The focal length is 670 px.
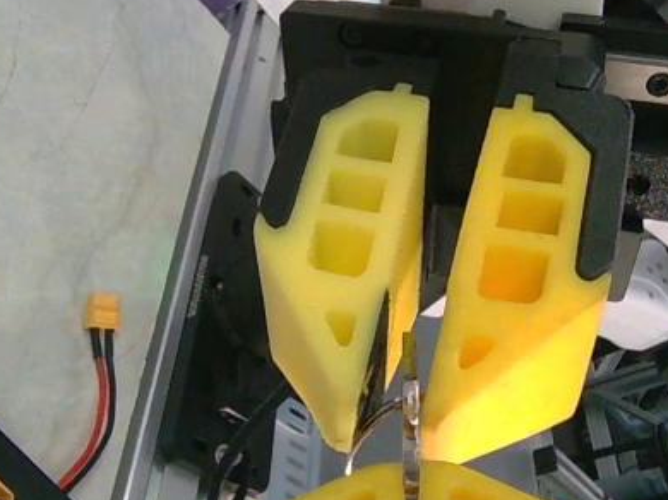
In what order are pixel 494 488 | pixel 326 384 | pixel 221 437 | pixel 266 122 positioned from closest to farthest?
pixel 494 488
pixel 326 384
pixel 221 437
pixel 266 122

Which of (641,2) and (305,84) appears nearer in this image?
(305,84)

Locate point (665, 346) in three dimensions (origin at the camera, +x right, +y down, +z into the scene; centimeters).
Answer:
(21.8, 6.4, 42.1)

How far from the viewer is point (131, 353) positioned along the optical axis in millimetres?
336

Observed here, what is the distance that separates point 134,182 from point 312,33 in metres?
0.26

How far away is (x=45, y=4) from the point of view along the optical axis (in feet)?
1.25

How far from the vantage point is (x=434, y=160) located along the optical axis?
0.518 feet

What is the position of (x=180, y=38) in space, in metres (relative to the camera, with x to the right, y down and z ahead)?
(-0.106, -0.147, 0.480)

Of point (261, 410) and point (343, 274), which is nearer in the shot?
point (343, 274)

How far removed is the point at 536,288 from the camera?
110mm

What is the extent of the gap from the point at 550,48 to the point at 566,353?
0.06 metres

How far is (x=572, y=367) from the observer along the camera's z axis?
10.5 cm

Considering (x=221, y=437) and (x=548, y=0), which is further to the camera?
(x=221, y=437)

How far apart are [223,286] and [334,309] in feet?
0.95

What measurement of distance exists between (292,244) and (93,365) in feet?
0.76

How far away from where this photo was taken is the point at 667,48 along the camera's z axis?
14.0 centimetres

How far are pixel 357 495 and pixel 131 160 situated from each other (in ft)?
1.11

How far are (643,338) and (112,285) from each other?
32.2 centimetres

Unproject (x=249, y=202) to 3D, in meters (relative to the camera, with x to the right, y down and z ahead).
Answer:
(-0.055, -0.031, 0.449)

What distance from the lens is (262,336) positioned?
0.38 m

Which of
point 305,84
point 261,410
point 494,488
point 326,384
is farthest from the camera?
point 261,410

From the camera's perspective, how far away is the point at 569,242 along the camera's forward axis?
10.7cm

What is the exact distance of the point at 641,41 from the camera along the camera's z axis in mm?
141
